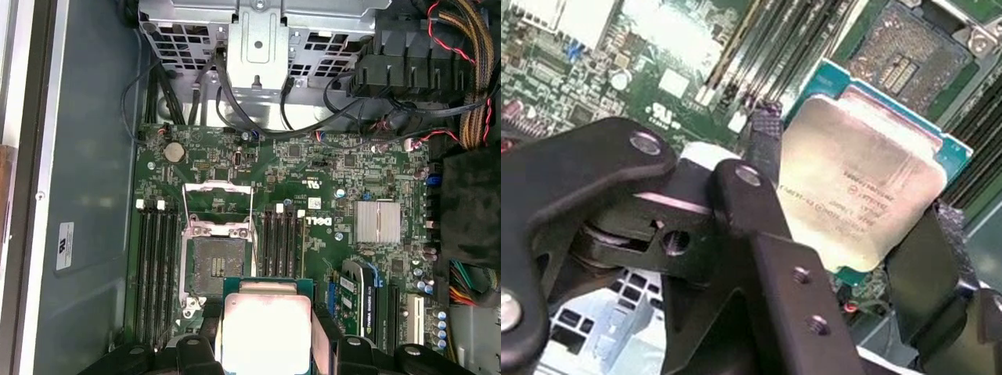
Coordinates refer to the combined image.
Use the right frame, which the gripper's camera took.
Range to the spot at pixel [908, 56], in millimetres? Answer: I'd estimate 285mm.
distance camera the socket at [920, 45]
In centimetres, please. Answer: I'd say 28.2cm.
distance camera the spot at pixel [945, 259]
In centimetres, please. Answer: 13.1cm, roughly.
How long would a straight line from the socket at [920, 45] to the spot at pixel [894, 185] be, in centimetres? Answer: It's about 16.3cm.
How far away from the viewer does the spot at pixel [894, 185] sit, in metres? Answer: That's 0.142m.
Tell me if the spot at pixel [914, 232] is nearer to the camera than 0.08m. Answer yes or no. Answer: no
